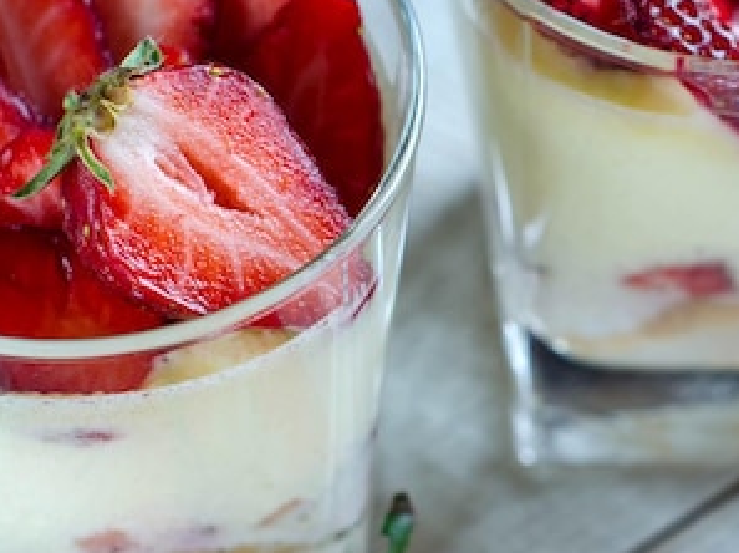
the green leaf on strawberry at pixel 93,118 depth - 0.322 metres
object length the green leaf on strawberry at pixel 93,118 - 0.019 metres
distance the glass base at pixel 710,412 to the green leaf on strawberry at pixel 93,118 - 0.107 metres
